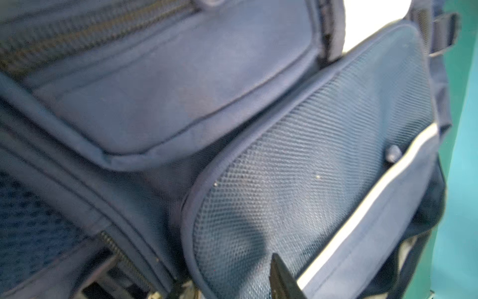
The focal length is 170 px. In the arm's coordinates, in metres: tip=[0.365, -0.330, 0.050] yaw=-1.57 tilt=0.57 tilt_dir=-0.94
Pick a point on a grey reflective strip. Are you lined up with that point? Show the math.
Grey reflective strip: at (429, 133)
Where the gripper would land: (237, 250)
Gap right in the image ≈ 0.161 m
Gap up in the image ≈ 0.060 m
Image right, in the arm's axes = (cos(yaw), sin(yaw)) = (cos(-1.57), sin(-1.57)) = (0.001, -1.000)
Image up, in the arm's axes = (-sin(yaw), cos(yaw)) = (1.000, 0.001)
Move = gap right × image right + gap up × image up = 0.161 × (0.001, -1.000) + 0.060 × (1.000, 0.001) = (0.060, -0.161) m
Goal = tip + move = (0.365, -0.330) + (0.060, -0.161) = (0.425, -0.491) m
Distance to move = √(0.060² + (-0.161)²) = 0.172 m
Lined up (within 0.02 m)? 0.172 ≥ 0.02, so no
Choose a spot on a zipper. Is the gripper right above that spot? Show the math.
Zipper: at (82, 33)
Where the gripper would land: (237, 250)
Gap right in the image ≈ -0.055 m
Gap up in the image ≈ 0.088 m
Image right, in the arm's axes = (cos(yaw), sin(yaw)) = (cos(-1.57), sin(-1.57)) = (0.001, -1.000)
Image up, in the arm's axes = (-sin(yaw), cos(yaw)) = (1.000, 0.001)
Move = gap right × image right + gap up × image up = -0.055 × (0.001, -1.000) + 0.088 × (1.000, 0.001) = (0.088, 0.055) m
Goal = tip + move = (0.365, -0.330) + (0.088, 0.055) = (0.453, -0.275) m
Distance to move = √(0.088² + 0.055²) = 0.104 m
Lined up (within 0.02 m)? 0.104 ≥ 0.02, so no
